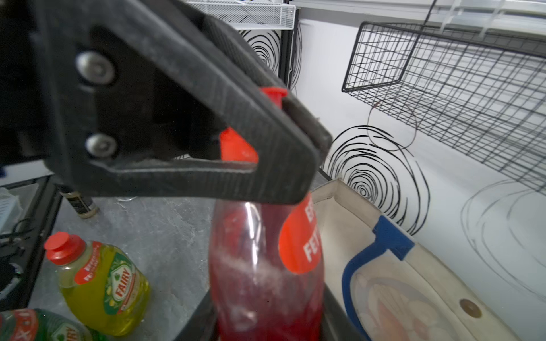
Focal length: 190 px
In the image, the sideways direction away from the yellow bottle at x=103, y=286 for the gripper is right.
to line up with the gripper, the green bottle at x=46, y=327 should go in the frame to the right.
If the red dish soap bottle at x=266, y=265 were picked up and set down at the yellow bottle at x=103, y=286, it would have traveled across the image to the left.
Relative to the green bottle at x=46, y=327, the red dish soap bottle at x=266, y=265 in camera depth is closer.
